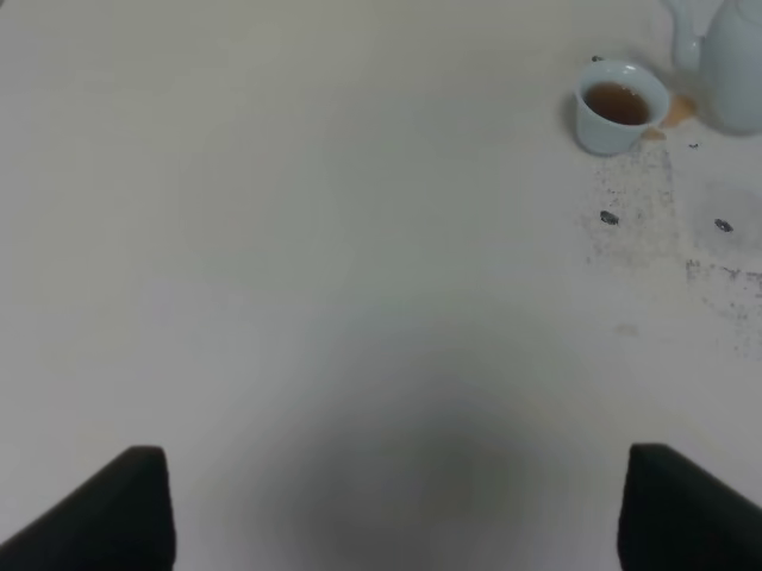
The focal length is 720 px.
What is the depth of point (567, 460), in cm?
36.5
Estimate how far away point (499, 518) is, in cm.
34.7
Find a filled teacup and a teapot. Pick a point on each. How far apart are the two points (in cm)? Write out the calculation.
Filled teacup: at (619, 105), depth ≈ 47.1 cm
Teapot: at (729, 67), depth ≈ 46.4 cm
Offset in the image plane ≈ 7.1 cm
Depth offset = 47.1 - 46.4 = 0.7 cm
Distance = sqrt(offset in the image plane^2 + depth offset^2) = sqrt(7.1^2 + 0.7^2) = 7.1 cm
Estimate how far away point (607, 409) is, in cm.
38.2
